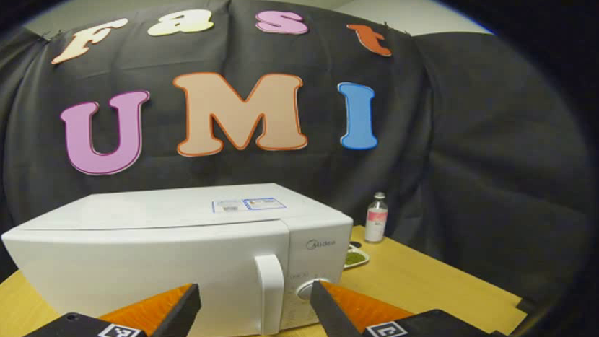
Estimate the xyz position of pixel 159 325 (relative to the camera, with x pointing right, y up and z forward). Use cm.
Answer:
(-5.6, -7.4, 6.2)

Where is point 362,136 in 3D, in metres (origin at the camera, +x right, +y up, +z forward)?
(0.221, 0.131, 0.775)

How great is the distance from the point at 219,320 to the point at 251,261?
10.0cm

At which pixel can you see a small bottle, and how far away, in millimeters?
(377,218), 630 millimeters

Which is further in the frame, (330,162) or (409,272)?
(330,162)

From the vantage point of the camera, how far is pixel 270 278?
0.601 feet

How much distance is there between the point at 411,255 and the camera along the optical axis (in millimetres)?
562

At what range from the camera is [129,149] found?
0.494 metres

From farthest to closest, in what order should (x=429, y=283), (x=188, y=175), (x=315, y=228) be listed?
(x=188, y=175) → (x=429, y=283) → (x=315, y=228)

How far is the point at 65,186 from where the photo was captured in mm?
406

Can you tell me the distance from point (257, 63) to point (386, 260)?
28.32 inches

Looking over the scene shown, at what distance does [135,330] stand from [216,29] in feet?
2.583

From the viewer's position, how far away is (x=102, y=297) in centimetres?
13.4

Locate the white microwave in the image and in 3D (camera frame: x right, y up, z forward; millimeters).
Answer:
(163,261), at (-118, -92, 162)

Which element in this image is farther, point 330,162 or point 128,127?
point 330,162

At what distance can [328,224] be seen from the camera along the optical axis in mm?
226

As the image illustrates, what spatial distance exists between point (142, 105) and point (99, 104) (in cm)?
14.2

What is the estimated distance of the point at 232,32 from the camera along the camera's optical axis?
0.587 meters

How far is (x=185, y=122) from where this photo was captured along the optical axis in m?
0.553
